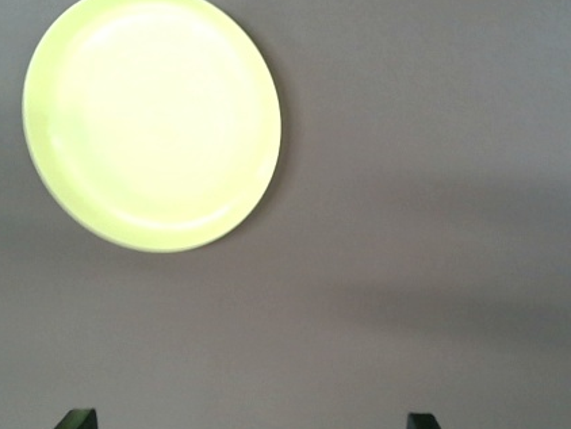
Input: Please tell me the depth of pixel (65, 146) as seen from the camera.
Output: Depth: 392 millimetres.
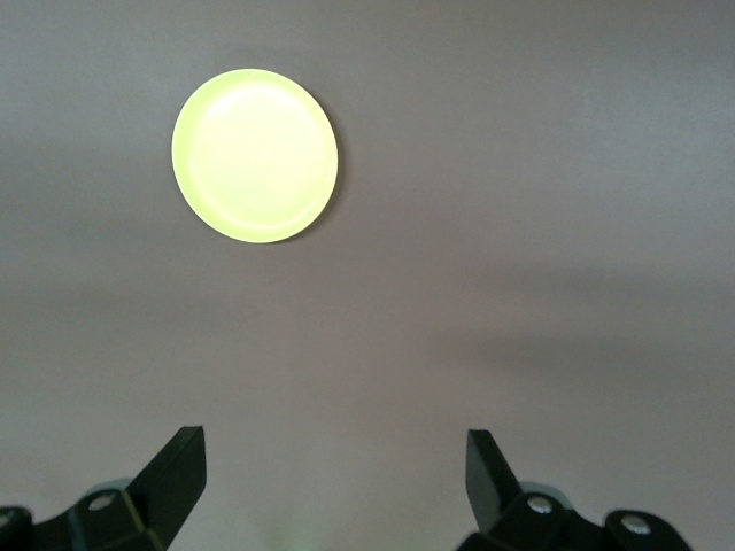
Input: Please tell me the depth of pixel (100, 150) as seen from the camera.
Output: Depth: 513 millimetres.
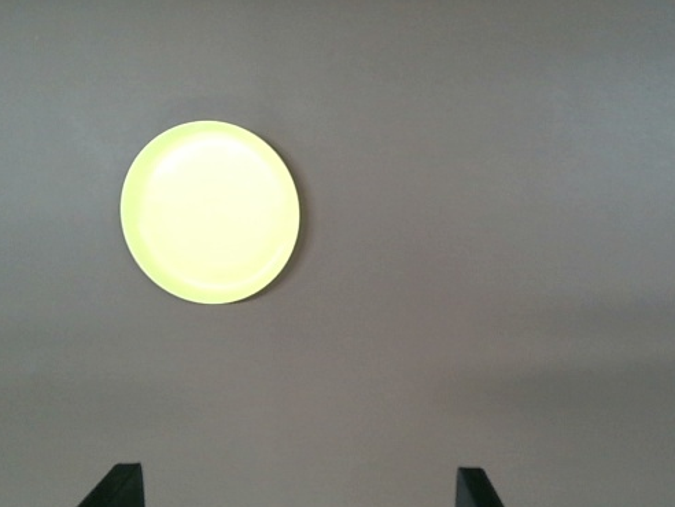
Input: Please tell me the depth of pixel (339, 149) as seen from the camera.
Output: Depth: 550 millimetres.
